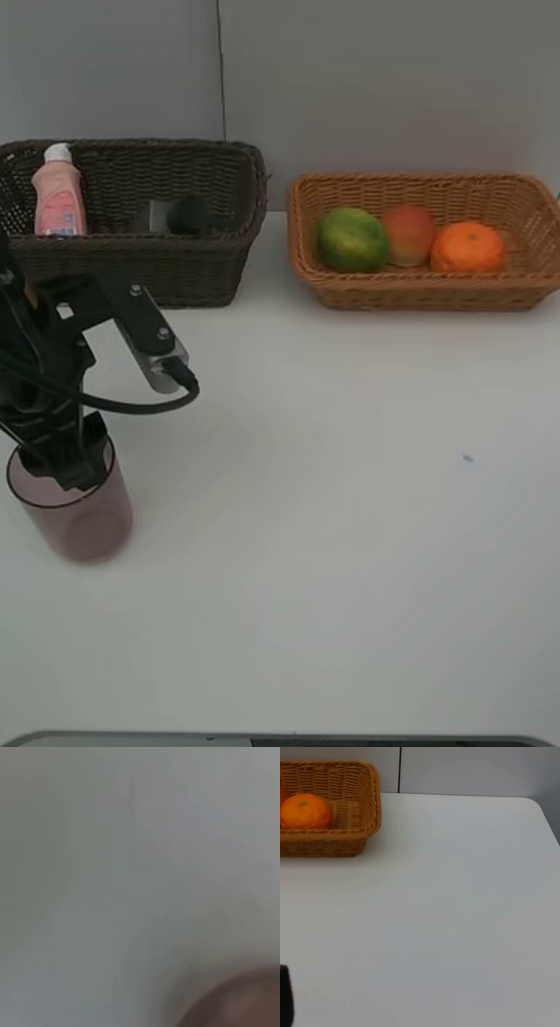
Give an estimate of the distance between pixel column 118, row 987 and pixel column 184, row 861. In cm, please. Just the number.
3.6
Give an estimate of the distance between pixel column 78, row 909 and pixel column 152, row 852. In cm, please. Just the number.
2.3
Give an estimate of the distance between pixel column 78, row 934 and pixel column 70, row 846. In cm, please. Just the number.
2.2
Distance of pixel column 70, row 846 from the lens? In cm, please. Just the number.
14.7
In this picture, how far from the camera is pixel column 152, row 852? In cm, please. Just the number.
14.9
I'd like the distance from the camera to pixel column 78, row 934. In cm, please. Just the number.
15.1
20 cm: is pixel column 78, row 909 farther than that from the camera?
No.
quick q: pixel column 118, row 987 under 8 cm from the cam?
No.
